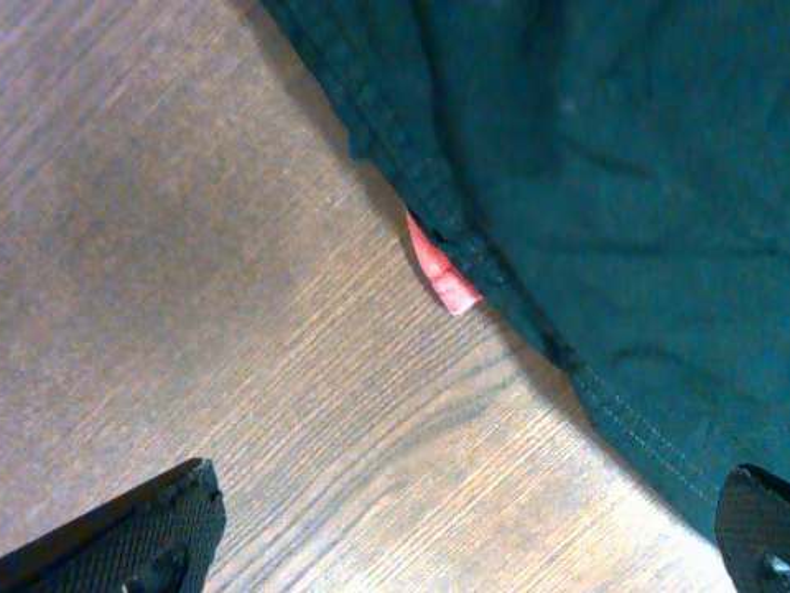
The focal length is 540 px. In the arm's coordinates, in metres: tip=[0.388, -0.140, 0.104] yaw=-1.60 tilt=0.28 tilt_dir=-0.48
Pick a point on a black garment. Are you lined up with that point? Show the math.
Black garment: at (695, 172)
Going straight down, the gripper lands at: (434, 333)
Gap right in the picture ≈ 0.099 m
Gap up in the picture ≈ 0.061 m
Picture right, in the arm's axes = (cos(yaw), sin(yaw)) = (cos(-1.60), sin(-1.60)) = (-0.029, -1.000)
Picture up, in the arm's axes = (-sin(yaw), cos(yaw)) = (1.000, -0.029)
Move = gap right × picture right + gap up × picture up = 0.099 × (-0.029, -1.000) + 0.061 × (1.000, -0.029) = (0.058, -0.101) m
Goal = tip + move = (0.388, -0.140) + (0.058, -0.101) = (0.446, -0.241) m
Distance to move = √(0.058² + (-0.101)²) = 0.116 m
Lined up (within 0.02 m)? 0.116 ≥ 0.02, so no
